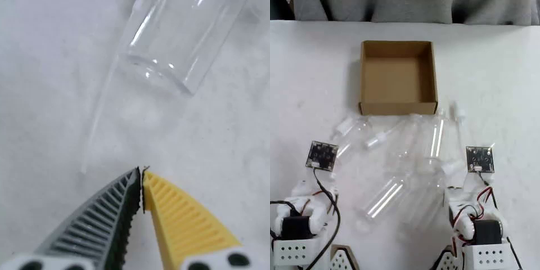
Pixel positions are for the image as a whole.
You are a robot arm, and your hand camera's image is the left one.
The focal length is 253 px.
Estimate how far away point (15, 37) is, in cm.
16.4
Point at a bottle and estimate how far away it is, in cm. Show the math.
Pixel: (170, 45)
Opposite edges: (130, 15), (219, 49)
Size in pixels = √((219 − 130)² + (49 − 15)²) = 95 px
Actual size ≈ 5.9 cm
Depth = focal length × actual size ÷ size in pixels = 253 × 5.9 ÷ 95 = 15.7 cm
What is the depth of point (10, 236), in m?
0.15
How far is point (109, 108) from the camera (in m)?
0.15
